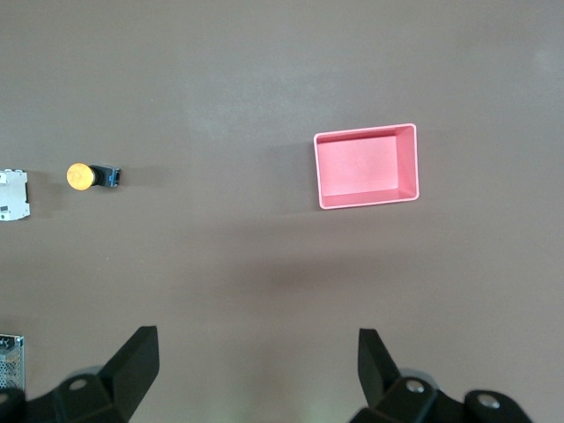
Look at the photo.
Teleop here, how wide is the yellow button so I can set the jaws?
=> 4.1 centimeters
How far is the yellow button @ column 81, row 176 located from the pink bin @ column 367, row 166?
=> 43.3 centimeters
